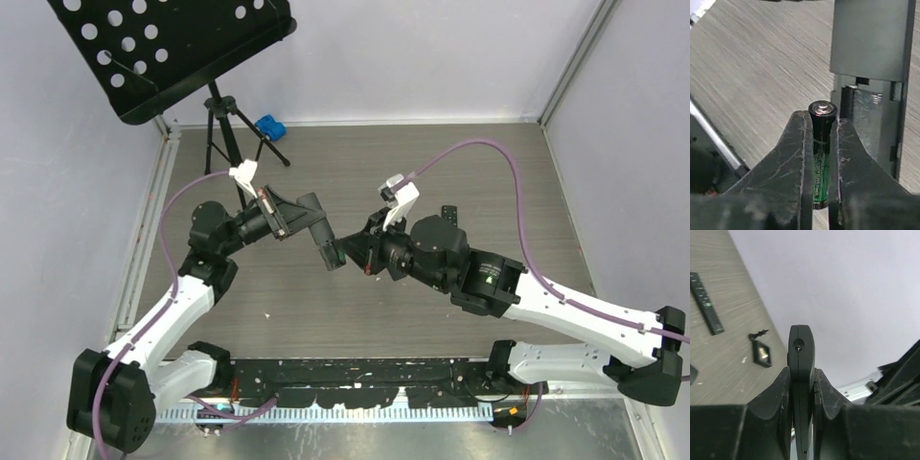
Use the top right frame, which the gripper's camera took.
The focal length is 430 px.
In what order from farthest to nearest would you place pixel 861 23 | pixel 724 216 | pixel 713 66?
pixel 713 66, pixel 861 23, pixel 724 216

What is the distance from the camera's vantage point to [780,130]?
0.542 metres

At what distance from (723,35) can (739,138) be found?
0.174m

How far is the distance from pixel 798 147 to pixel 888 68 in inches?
3.59

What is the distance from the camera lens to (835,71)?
20.2 centimetres

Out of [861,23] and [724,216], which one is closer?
[724,216]

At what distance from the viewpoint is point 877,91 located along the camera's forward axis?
19.2 centimetres

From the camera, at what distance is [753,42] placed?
61.0cm

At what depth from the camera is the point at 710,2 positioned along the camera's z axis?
706 millimetres

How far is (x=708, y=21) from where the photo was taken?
26.53 inches

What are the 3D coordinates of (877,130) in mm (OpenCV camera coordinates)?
(33, 7, 195)

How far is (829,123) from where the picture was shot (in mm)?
136

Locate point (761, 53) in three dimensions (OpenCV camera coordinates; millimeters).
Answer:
(-60, -87, 595)

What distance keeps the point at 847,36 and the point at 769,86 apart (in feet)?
1.244

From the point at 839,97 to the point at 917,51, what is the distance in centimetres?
30.4

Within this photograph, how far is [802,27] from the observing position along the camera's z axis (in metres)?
0.573

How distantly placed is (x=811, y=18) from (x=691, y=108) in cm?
21.3

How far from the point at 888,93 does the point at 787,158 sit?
0.321 ft

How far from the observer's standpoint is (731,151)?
558 millimetres

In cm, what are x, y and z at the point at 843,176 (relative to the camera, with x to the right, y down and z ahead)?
(0.8, 1.3, 9.1)

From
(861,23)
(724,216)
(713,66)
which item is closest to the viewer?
(724,216)
